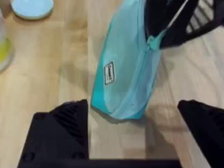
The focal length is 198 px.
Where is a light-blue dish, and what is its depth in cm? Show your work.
Location: (32, 5)
Edge pixels: (11, 5), (53, 5)
Apparent size = 53 - 11 = 42 px
True size ~ 8.0 cm
Distance from the camera = focal length * true size / apparent size = 198 * 8.0 / 42 = 37.7 cm
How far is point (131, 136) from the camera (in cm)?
27.8
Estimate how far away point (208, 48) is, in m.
0.38
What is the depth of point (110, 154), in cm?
26.3
